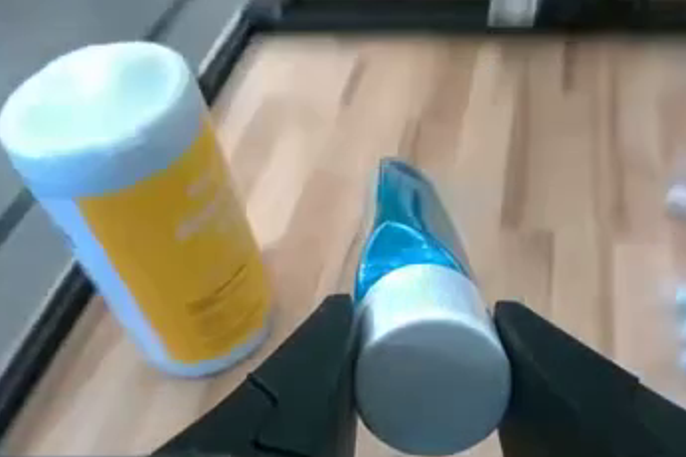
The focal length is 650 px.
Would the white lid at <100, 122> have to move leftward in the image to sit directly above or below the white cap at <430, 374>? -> no
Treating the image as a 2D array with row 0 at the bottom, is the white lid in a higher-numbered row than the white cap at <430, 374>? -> yes
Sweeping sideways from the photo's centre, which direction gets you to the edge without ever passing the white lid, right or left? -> right
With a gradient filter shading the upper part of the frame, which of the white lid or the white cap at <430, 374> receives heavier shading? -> the white lid
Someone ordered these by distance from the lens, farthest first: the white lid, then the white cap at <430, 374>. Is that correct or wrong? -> correct
